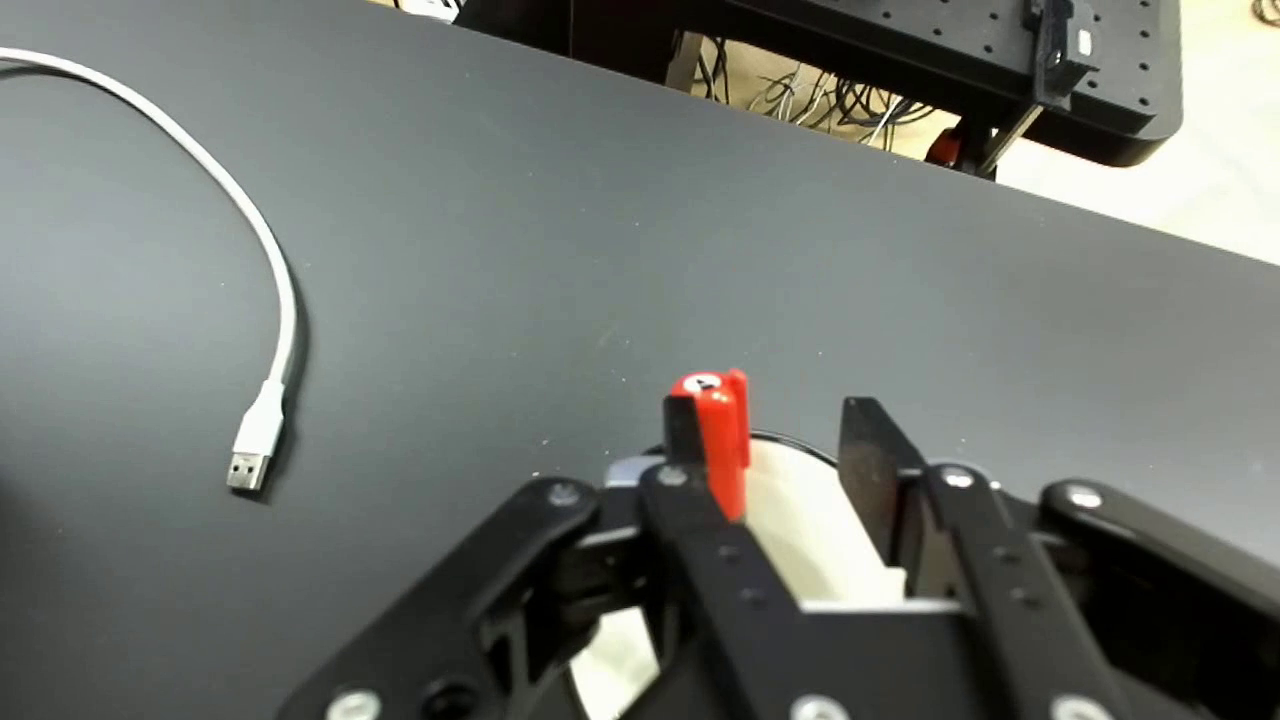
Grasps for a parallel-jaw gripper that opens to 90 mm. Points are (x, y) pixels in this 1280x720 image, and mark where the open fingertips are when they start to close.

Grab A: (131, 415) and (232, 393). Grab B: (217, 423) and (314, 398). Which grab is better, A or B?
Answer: B

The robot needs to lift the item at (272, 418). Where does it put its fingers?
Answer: [[252, 352], [325, 348]]

